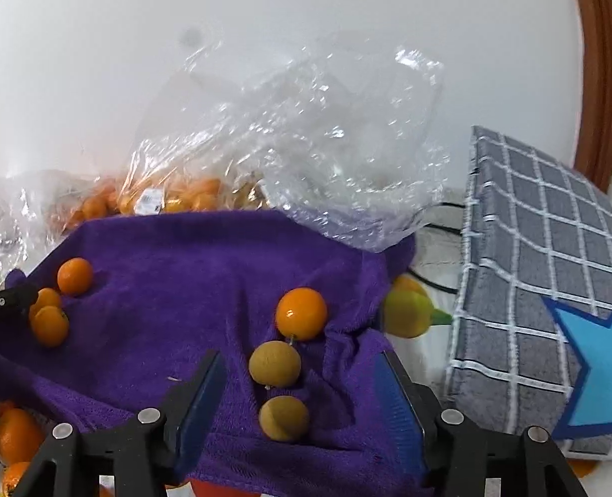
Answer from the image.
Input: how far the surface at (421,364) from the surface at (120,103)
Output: 21.6 in
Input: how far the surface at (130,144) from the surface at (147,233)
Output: 10.0 in
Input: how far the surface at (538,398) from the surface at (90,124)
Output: 26.5 in
